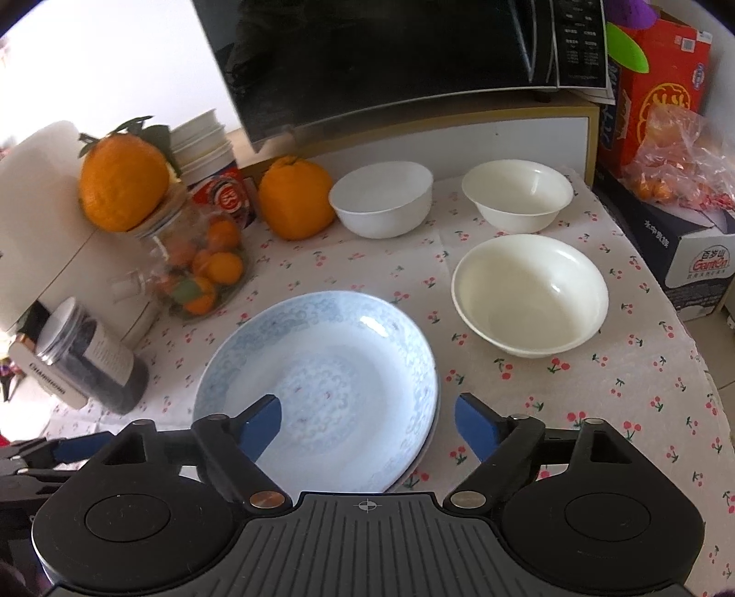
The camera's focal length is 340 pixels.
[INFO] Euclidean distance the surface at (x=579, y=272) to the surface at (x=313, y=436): 224 mm.
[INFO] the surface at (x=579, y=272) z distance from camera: 217 mm.
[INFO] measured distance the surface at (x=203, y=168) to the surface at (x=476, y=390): 359 mm.
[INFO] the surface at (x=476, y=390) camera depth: 218 mm.
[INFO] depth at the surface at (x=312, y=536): 47 mm.
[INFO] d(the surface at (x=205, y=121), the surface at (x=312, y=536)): 409 mm.
